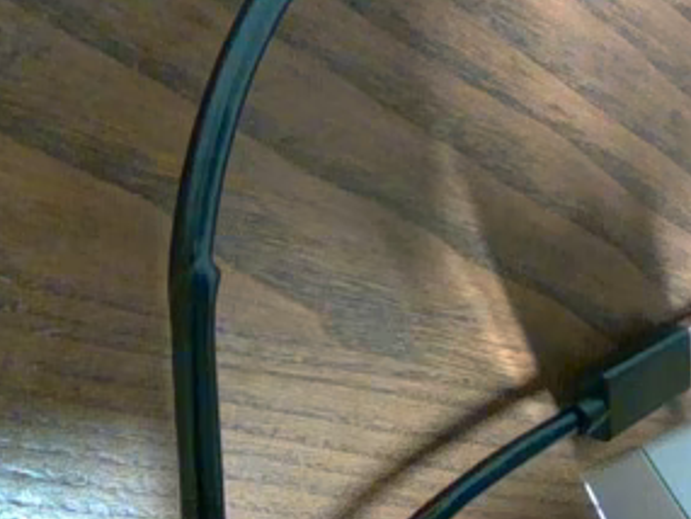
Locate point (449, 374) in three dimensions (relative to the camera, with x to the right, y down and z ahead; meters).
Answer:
(0.019, 0.021, 0.141)

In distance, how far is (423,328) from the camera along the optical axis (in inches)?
5.37

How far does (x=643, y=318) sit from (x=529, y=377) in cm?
3.1

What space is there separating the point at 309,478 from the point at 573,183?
7.2cm

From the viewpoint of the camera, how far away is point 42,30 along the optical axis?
103 mm

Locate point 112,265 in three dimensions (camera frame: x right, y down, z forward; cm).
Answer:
(-3.2, 0.1, 11.1)

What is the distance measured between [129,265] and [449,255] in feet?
0.177

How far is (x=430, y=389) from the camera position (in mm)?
139

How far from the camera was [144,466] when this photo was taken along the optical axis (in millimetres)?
118

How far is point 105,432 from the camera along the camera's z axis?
0.114 m

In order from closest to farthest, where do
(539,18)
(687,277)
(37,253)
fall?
(37,253) → (539,18) → (687,277)

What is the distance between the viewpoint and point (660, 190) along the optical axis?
15.7 centimetres

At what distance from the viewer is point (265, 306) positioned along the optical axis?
4.83 inches

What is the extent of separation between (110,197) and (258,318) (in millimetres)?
28

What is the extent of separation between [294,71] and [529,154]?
47 millimetres

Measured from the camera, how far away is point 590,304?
15.3 cm

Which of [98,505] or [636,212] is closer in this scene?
[98,505]

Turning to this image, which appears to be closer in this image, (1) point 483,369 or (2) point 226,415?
(2) point 226,415

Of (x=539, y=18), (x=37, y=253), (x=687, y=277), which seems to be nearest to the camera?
(x=37, y=253)

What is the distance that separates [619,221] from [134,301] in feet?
0.307

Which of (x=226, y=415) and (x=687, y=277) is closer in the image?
(x=226, y=415)

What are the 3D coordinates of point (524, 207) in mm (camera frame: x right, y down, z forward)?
(32, -9, 142)

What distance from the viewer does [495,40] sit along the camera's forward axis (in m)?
0.134
